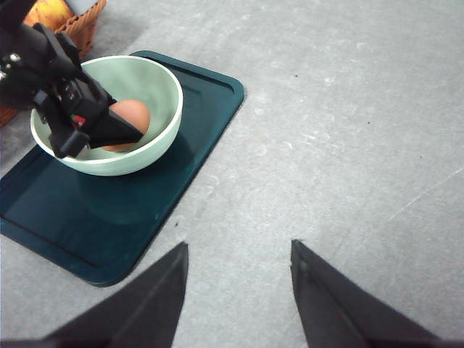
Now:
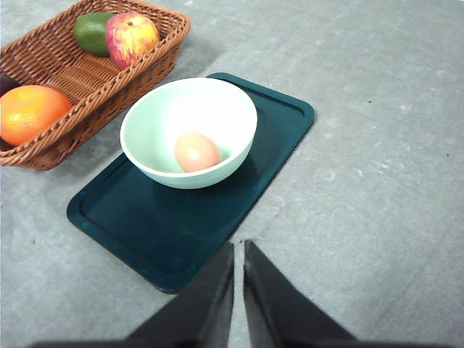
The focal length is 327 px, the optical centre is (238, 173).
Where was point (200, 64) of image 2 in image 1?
[121, 42]
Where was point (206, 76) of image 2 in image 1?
[129, 54]
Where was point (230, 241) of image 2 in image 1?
[166, 225]
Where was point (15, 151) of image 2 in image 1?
out of view
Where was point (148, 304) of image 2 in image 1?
[80, 301]
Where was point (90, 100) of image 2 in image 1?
out of view
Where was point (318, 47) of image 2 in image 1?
[245, 22]
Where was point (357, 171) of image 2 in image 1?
[287, 144]
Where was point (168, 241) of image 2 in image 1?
[97, 233]
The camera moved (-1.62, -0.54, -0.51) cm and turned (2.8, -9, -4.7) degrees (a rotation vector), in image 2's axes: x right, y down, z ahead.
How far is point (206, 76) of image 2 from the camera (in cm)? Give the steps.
Same point in image 1: (129, 54)
Lens distortion: small
Corrected for the turn = (129, 54) rotated by (-2.8, 9, 4.7) degrees = (194, 70)
Shift in x = 194 - 206 = -12 px
Pixels from centre = 194 - 238 = -44 px
Depth = (focal length * move right - pixels from centre * move ahead) / shift = (327 * (-1.62) - (-44) * (-0.51)) / (-12) = (-529.74 - 22.44) / (-12) = -552.18 / (-12) = 46.0 cm
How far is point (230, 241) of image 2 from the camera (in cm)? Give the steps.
Same point in image 1: (166, 225)
Lens distortion: small
Corrected for the turn = (166, 225) rotated by (-2.8, 9, 4.7) degrees = (213, 236)
Shift in x = 213 - 230 = -17 px
Pixels from centre = 213 - 238 = -25 px
Depth = (focal length * move right - pixels from centre * move ahead) / shift = (327 * (-1.62) - (-25) * (-0.51)) / (-17) = (-529.74 - 12.75) / (-17) = -542.49 / (-17) = 31.9 cm
